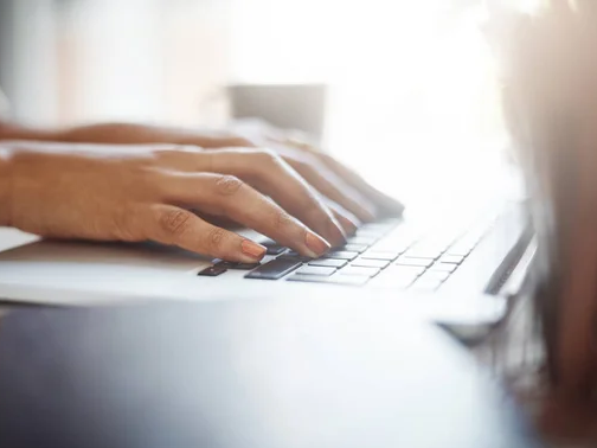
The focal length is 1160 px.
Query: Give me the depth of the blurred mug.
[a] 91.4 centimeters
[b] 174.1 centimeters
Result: a
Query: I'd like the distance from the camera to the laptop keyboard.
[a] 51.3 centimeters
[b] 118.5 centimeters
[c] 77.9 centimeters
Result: a
